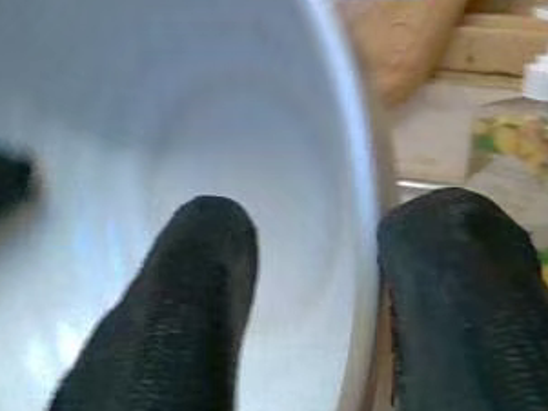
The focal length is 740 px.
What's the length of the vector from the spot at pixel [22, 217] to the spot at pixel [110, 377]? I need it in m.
~0.177 metres
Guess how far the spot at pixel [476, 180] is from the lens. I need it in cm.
~45.7 centimetres
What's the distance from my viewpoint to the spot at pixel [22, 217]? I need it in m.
~0.229 metres
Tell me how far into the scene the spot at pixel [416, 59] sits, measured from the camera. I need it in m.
~0.541 metres
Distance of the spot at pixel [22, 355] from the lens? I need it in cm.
~22.3 centimetres
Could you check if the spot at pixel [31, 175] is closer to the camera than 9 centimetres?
no
